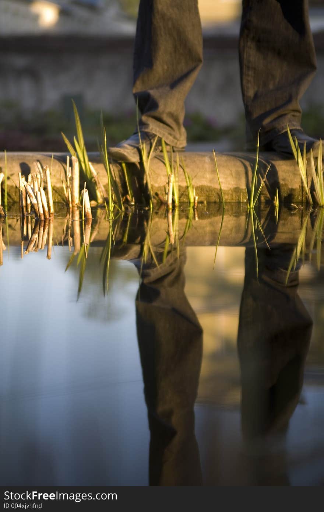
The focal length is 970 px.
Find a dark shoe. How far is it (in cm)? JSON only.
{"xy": [134, 147], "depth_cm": 316.9}
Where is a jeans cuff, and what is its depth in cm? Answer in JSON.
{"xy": [162, 132], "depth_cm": 322.9}
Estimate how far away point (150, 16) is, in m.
3.17
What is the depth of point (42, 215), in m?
3.01
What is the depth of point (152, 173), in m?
3.25
